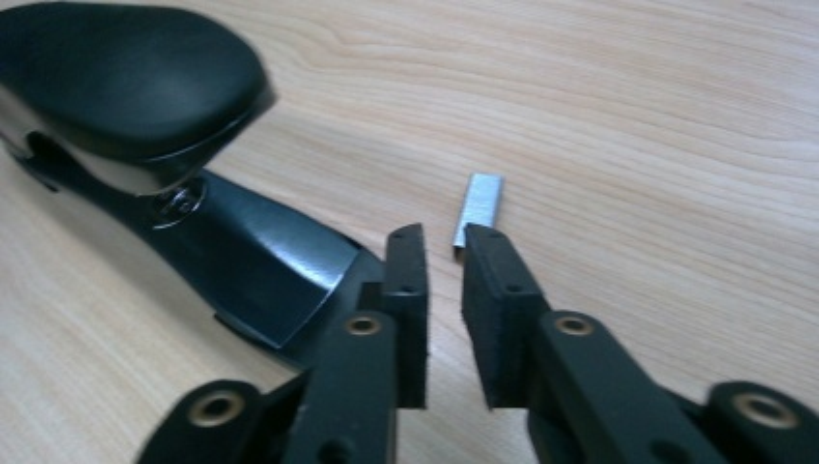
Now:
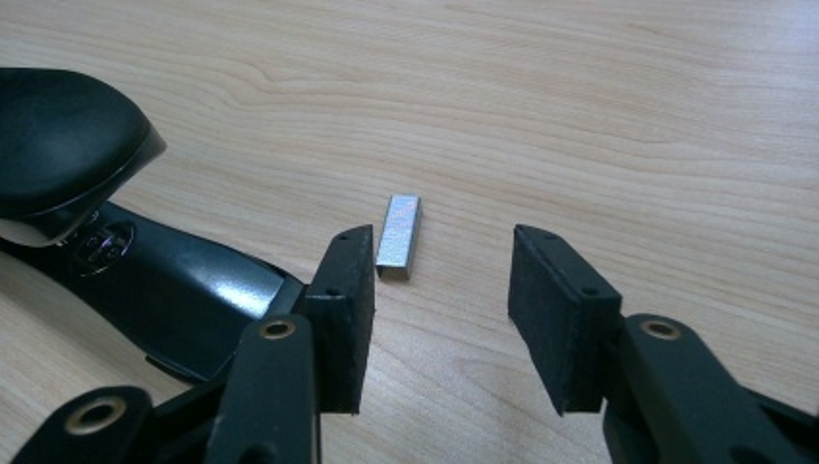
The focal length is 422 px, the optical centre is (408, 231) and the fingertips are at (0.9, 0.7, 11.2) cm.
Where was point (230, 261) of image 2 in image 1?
[302, 228]
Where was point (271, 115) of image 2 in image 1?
[343, 79]
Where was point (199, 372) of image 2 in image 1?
[269, 336]
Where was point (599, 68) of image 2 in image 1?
[708, 52]
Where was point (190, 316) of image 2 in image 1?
[260, 279]
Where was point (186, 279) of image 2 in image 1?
[257, 242]
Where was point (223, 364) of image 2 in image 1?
[293, 333]
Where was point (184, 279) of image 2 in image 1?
[255, 241]
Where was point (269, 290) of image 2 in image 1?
[342, 261]
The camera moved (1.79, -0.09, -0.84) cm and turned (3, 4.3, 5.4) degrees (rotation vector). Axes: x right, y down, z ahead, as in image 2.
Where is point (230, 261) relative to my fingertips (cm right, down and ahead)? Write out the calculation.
Match in image 1: (302, 228)
Lens distortion: small
Without the rotation = (302, 228) rotated by (-3, -4.3, -5.4) degrees = (269, 262)
Disparity in x = 269 − 230 = 39 px
Pixels from centre = 269 − 408 = -139 px
Depth = (focal length × move right − pixels from centre × move ahead) / disparity = (422 × 1.79 − (-139) × (-0.84)) / 39 = (755.38 − 116.76) / 39 = 638.62 / 39 = 16.4 cm
Right of the camera = (x − centre x) × depth / focal length = (230 − 408) × 16.4 / 422 = -6.9 cm
Down from the camera = (y − centre y) × depth / focal length = (261 − 231) × 16.4 / 422 = 1.2 cm
From the fingertips = (right, down, depth) − fingertips = (-6.9, 1.2, 16.4) − (0.9, 0.7, 11.2) = (-7.8, 0.5, 5.2) cm
Between the fingers? no
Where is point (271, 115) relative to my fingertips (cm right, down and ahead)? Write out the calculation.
Match in image 1: (343, 79)
Lens distortion: small
Without the rotation = (343, 79) rotated by (-3, -4.3, -5.4) degrees = (299, 110)
Disparity in x = 299 − 271 = 28 px
Pixels from centre = 299 − 408 = -109 px
Depth = (focal length × move right − pixels from centre × move ahead) / disparity = (422 × 1.79 − (-109) × (-0.84)) / 28 = (755.38 − 91.56) / 28 = 663.82 / 28 = 23.7 cm
Right of the camera = (x − centre x) × depth / focal length = (271 − 408) × 23.7 / 422 = -7.7 cm
Down from the camera = (y − centre y) × depth / focal length = (115 − 231) × 23.7 / 422 = -6.5 cm
From the fingertips = (right, down, depth) − fingertips = (-7.7, -6.5, 23.7) − (0.9, 0.7, 11.2) = (-8.6, -7.2, 12.5) cm
Between the fingers? no
